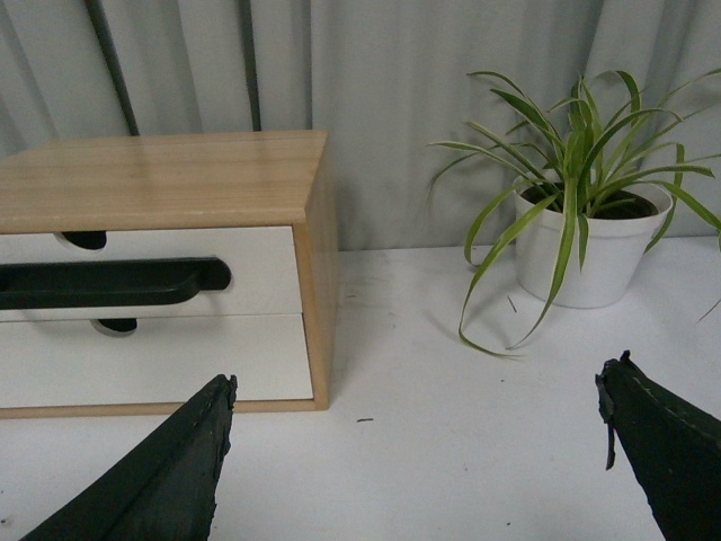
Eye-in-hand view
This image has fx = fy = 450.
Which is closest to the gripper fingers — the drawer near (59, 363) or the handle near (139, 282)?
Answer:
the handle
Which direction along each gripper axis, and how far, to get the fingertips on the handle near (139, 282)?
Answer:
left by 17.1 cm, then down by 9.8 cm, then forward by 20.4 cm
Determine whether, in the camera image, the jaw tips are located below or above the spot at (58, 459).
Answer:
above
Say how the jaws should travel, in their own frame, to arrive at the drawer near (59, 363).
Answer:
left by 27.7 cm, then down by 19.5 cm, then forward by 22.6 cm
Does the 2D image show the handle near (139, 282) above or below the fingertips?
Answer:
above
